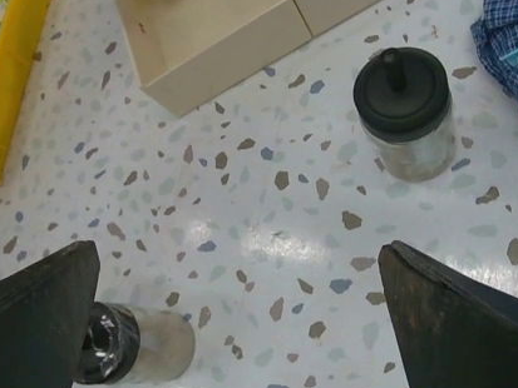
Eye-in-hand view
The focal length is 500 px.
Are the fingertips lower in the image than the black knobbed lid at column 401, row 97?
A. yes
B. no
A.
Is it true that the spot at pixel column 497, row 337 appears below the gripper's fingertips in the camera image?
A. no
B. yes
B.
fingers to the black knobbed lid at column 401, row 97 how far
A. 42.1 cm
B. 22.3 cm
B.
